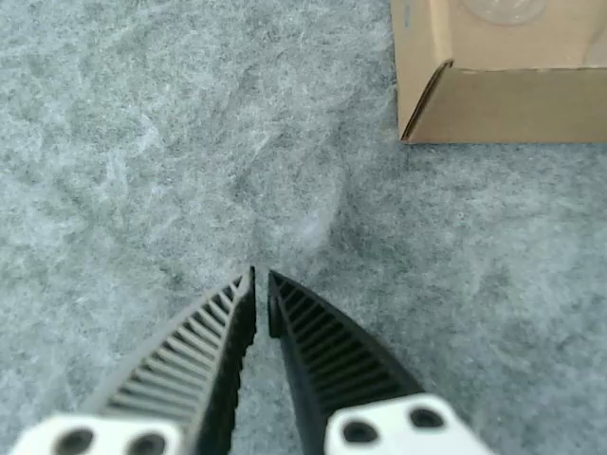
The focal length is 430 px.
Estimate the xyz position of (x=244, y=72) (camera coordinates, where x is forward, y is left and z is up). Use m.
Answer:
(0.169, 0.023, 0.063)

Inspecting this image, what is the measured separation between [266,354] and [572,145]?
0.131 m

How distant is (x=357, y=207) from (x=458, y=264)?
40 mm

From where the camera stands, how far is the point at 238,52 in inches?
6.75

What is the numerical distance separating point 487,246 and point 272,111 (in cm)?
9.2

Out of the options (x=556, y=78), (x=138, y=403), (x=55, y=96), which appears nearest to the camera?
(x=138, y=403)

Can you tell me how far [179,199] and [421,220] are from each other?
0.088 metres

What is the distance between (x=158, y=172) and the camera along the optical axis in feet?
0.528

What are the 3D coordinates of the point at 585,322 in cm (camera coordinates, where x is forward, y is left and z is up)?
(13.9, -9.2, -3.0)

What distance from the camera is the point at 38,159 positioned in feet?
0.542

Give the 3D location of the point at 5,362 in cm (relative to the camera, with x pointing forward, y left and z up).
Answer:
(14.8, 10.3, -4.5)

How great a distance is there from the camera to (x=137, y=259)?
0.153 metres

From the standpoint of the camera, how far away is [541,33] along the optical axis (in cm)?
16.8

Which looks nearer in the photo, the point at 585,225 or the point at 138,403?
the point at 138,403

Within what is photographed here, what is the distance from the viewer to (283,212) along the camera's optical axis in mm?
154

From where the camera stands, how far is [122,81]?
17.1 cm

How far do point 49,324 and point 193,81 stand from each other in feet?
0.342

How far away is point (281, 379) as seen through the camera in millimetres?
140

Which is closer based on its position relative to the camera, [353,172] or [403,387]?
[403,387]

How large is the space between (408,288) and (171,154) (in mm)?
100

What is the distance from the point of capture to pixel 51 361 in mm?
147

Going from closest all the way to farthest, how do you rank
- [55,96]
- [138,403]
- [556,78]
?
[138,403] < [556,78] < [55,96]
